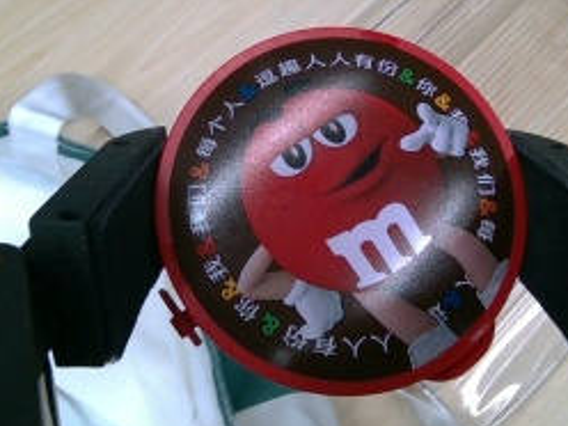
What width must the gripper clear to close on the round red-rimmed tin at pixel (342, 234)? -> 6.0 centimeters
